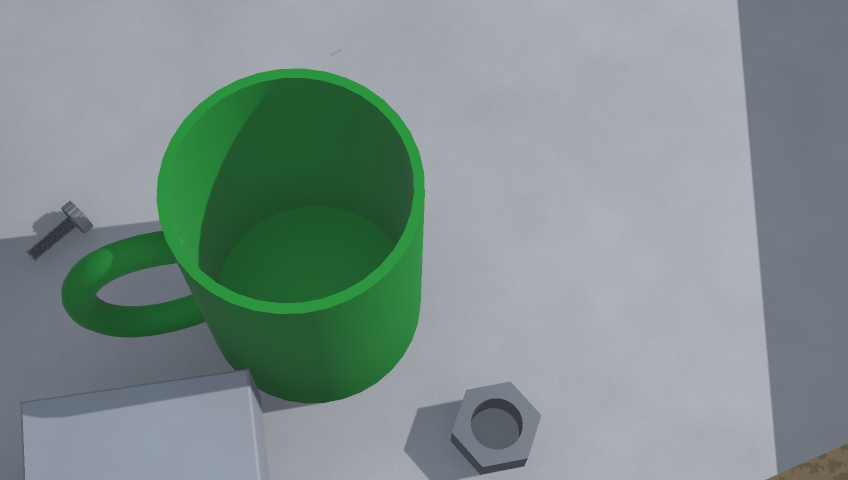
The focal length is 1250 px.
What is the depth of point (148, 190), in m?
0.445
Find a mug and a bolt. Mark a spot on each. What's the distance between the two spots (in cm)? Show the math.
Mug: at (281, 232), depth ≈ 43.5 cm
Bolt: at (62, 229), depth ≈ 43.1 cm
Offset in the image plane ≈ 7.5 cm
Depth offset = 43.5 − 43.1 = 0.4 cm
Total distance = √(offset in the image plane² + depth offset²) = √(7.5² + 0.4²) = 7.5 cm
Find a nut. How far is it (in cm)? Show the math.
Position in the image: (505, 402)
Edges: (457, 416), (533, 440)
Size in pixels = √((533 − 457)² + (440 − 416)²) = 80 px
Physical size ≈ 2.5 cm
Distance from the camera = focal length × physical size / size in pixels = 1250 × 2.5 / 80 = 39.1 cm
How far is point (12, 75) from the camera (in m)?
0.461
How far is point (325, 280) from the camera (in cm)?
42.9
